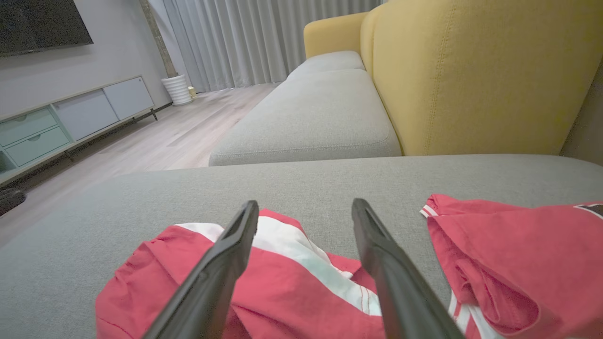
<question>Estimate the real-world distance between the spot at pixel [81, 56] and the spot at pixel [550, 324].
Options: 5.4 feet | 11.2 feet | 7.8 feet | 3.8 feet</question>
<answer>11.2 feet</answer>
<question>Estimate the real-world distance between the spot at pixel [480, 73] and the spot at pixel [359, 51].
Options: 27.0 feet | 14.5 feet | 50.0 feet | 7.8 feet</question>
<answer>7.8 feet</answer>
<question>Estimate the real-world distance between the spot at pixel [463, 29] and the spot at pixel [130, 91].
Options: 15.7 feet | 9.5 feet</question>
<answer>9.5 feet</answer>
